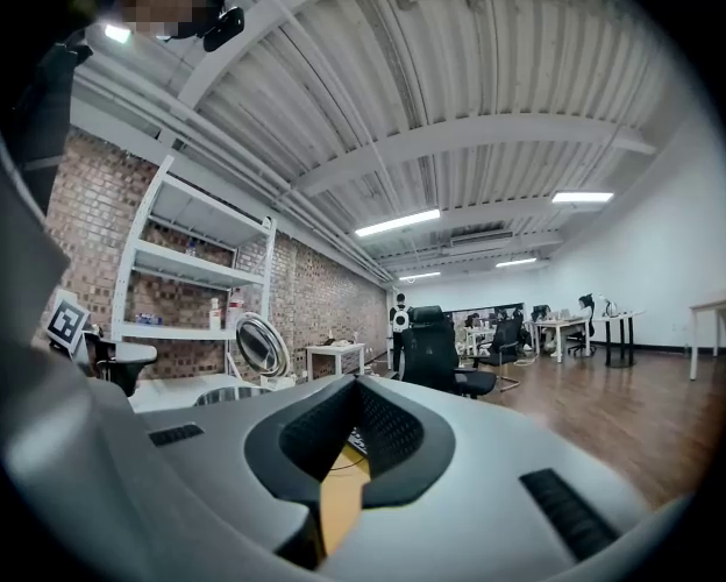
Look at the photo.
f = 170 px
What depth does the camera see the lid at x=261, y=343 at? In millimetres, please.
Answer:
250
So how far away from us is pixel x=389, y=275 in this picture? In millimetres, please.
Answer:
4626
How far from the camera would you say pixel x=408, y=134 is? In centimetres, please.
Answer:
132.9
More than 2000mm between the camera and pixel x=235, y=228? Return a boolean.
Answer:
false
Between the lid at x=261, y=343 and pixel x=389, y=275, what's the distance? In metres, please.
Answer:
4.487
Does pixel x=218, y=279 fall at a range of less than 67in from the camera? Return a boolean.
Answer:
true
